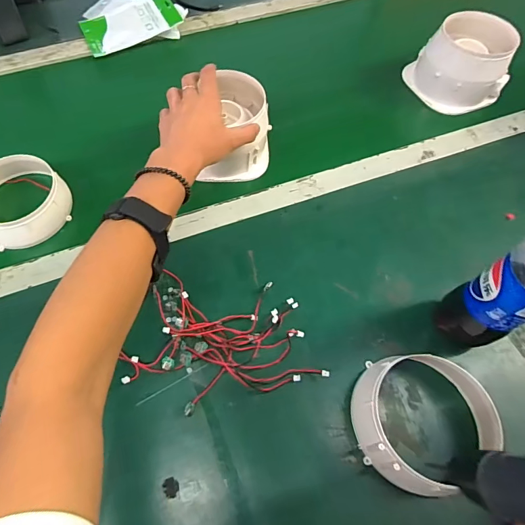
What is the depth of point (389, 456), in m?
0.361
